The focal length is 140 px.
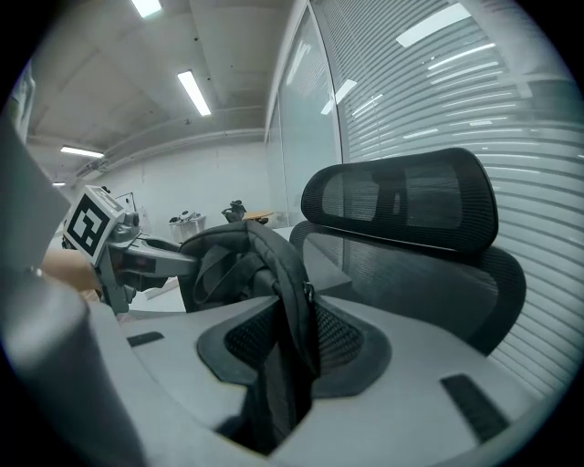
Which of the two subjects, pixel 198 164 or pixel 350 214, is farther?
pixel 198 164

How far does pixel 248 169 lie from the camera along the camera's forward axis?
127.78 inches

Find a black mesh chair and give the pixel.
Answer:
(406, 205)

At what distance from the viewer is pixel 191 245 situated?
0.167 m

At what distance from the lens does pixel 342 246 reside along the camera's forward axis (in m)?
0.316

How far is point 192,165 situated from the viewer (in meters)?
2.866

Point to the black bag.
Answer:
[233,260]

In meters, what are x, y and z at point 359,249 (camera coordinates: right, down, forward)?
(0.139, 0.041, 0.282)

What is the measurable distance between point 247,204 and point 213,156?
156.3cm

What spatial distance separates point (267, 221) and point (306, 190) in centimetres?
282.3

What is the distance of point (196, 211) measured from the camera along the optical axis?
3133 millimetres

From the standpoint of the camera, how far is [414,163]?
0.186 meters

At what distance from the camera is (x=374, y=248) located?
0.822 feet

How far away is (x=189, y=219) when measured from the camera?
274.2 cm

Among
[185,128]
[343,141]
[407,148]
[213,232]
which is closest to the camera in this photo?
[213,232]

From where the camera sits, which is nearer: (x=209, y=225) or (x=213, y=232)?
(x=213, y=232)

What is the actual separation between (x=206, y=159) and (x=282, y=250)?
158.98 inches

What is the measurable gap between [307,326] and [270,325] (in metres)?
0.029

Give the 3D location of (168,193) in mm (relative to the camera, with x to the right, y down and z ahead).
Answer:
(-3387, -988, 2856)
